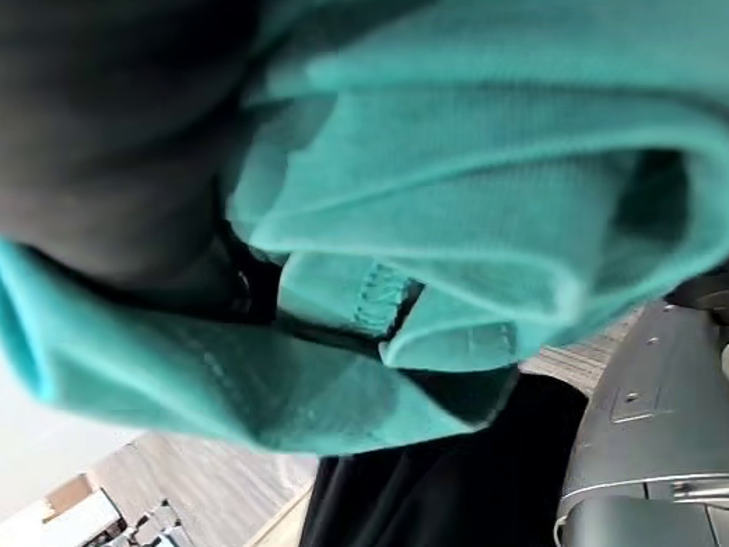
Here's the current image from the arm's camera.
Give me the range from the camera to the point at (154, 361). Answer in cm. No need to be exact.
7 cm.
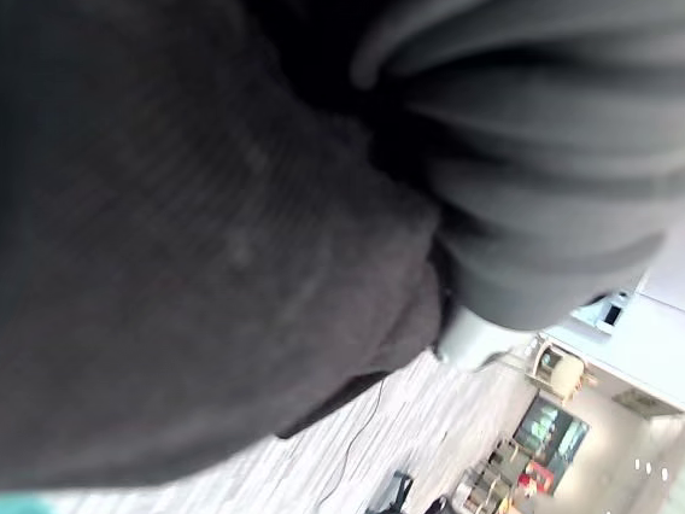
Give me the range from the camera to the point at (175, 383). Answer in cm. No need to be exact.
8 cm.
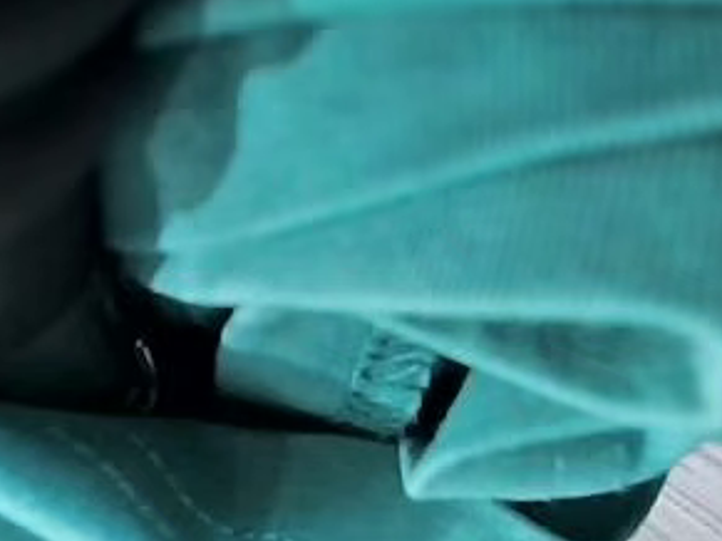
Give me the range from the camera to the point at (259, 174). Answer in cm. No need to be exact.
6 cm.
